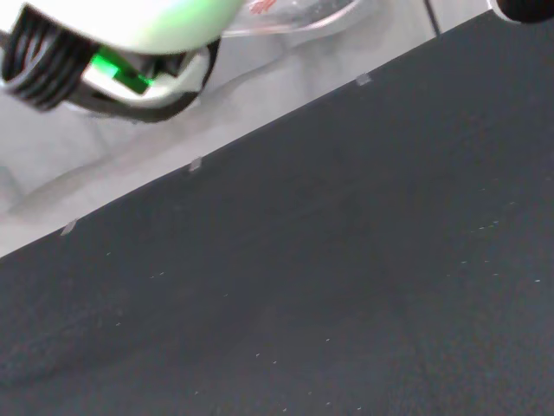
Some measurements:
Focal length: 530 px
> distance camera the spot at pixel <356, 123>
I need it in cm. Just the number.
70.5
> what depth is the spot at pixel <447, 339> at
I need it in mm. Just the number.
353
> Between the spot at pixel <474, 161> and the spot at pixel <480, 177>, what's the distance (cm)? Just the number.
3.0
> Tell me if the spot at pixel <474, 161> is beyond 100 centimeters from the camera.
No.
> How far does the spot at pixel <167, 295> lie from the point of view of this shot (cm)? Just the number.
57.8
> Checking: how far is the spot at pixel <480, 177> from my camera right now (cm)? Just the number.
47.8
